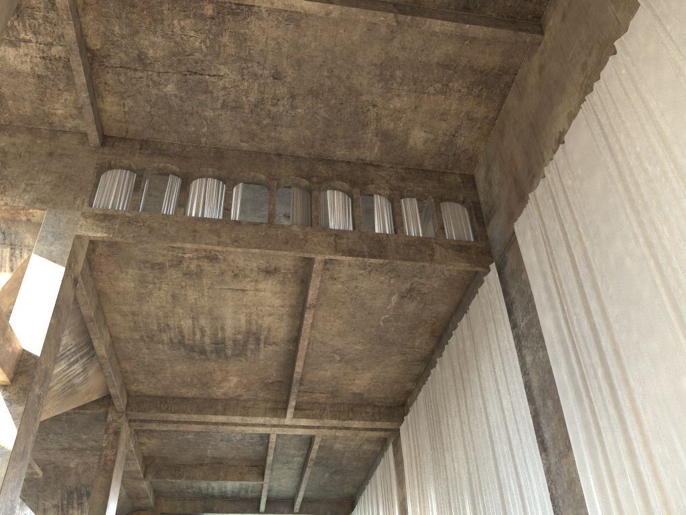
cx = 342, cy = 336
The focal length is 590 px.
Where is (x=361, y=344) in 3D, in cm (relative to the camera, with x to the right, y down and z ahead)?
(47, 18, 1505)

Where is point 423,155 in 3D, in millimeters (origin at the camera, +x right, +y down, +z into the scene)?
(1746, -3966, 12844)

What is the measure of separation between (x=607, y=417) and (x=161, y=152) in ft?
32.0

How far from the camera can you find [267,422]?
17.4 metres

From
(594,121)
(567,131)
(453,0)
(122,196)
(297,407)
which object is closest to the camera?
(594,121)

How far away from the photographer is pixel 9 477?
828 centimetres

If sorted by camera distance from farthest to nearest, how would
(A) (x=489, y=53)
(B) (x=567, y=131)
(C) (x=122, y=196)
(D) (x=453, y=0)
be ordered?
(C) (x=122, y=196)
(A) (x=489, y=53)
(D) (x=453, y=0)
(B) (x=567, y=131)

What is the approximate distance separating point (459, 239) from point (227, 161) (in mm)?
5169

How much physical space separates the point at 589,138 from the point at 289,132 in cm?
621

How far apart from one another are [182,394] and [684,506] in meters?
13.6

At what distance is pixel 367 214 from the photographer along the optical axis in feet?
56.2

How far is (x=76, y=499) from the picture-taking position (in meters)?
20.1

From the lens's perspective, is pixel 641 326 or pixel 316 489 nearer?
pixel 641 326

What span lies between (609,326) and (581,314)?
63 cm

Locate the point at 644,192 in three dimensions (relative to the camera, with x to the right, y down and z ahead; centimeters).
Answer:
(366, -175, 713)

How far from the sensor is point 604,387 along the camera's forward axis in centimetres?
757

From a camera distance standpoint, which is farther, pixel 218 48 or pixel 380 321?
pixel 380 321

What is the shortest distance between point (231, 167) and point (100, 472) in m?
8.84

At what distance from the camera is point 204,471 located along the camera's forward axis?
70.6ft

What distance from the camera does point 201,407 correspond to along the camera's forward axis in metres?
17.1

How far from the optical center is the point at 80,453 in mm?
18933

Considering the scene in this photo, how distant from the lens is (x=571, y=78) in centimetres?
929

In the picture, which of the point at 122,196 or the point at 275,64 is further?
the point at 122,196
